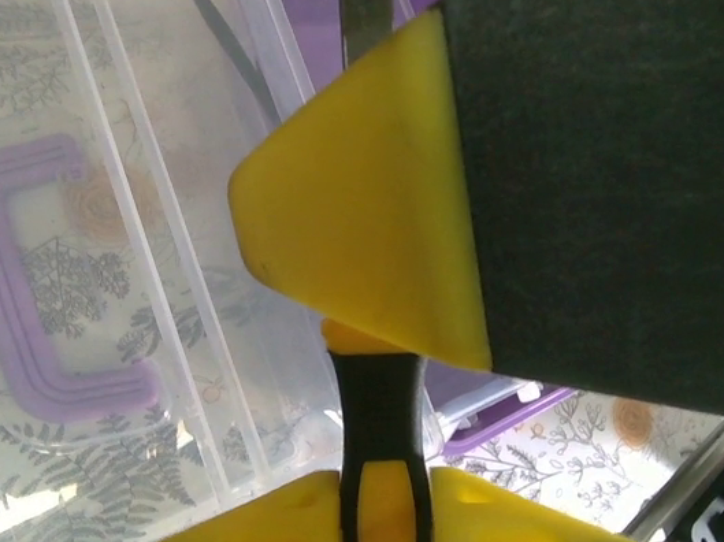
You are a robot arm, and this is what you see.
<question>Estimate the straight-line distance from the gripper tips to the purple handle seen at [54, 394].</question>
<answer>about 196 millimeters</answer>
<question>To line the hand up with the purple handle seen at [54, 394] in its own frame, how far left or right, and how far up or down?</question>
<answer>143 millimeters to the left, then 63 millimeters down</answer>
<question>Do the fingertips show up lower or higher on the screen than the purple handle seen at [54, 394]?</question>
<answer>lower</answer>
